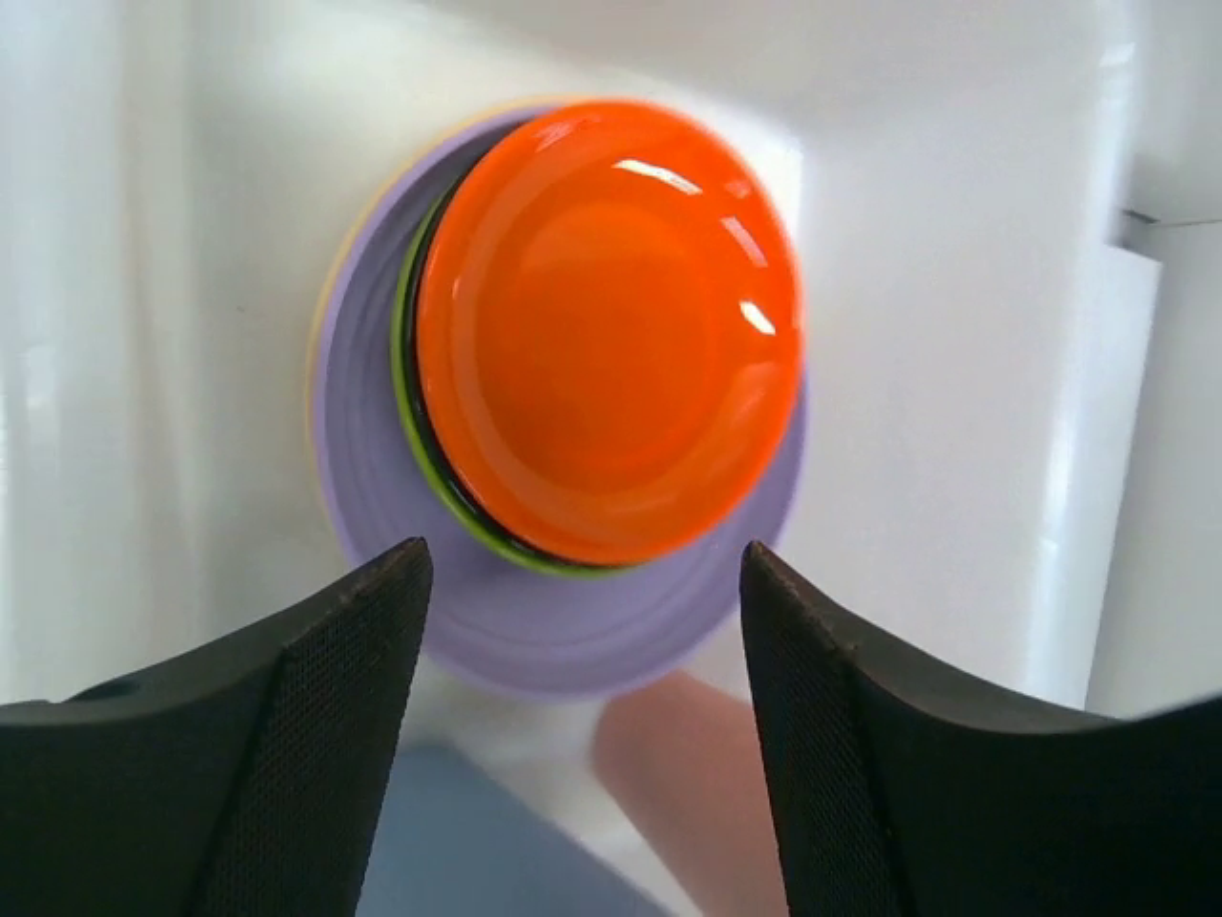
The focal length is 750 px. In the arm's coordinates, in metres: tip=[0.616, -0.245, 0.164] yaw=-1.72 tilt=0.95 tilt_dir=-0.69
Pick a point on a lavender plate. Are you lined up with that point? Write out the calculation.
Lavender plate: pixel (526, 640)
Where the gripper would land if it went straight down: (400, 488)
Error right in the image: about 0.048 m
Error up in the image: about -0.061 m
Image right, in the arm's axes = (cos(yaw), sin(yaw)) = (cos(-1.72), sin(-1.72)) = (-0.149, -0.989)
Image up, in the arm's axes = (-sin(yaw), cos(yaw)) = (0.989, -0.149)
Move = error right * image right + error up * image up = 0.048 * (-0.149, -0.989) + (-0.061) * (0.989, -0.149) = (-0.067, -0.038) m
New position = tip + move = (0.616, -0.245) + (-0.067, -0.038) = (0.549, -0.283) m
Distance to move = sqrt((-0.067)^2 + (-0.038)^2) = 0.077 m
Lined up (within 0.02 m)? 0.077 >= 0.02, so no
